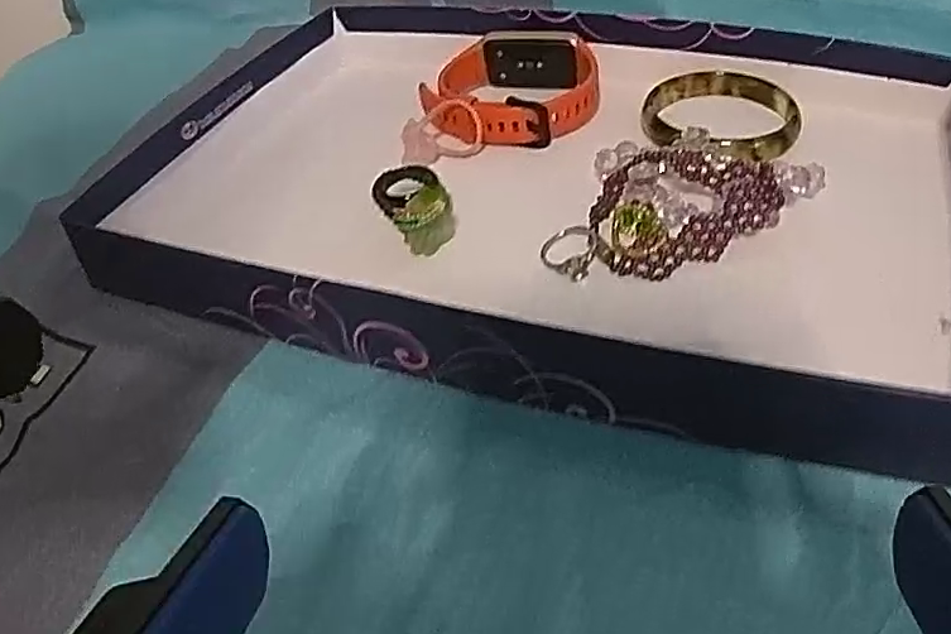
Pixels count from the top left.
Relative to the orange watch at <498, 61>, the navy box at <863, 334> in camera depth is closer.
Horizontal move in the image needed to bring the navy box at <863, 334> to the orange watch at <498, 61>: left.
Looking at the image, the navy box at <863, 334> is positioned relative to the orange watch at <498, 61> in this vertical direction: down.
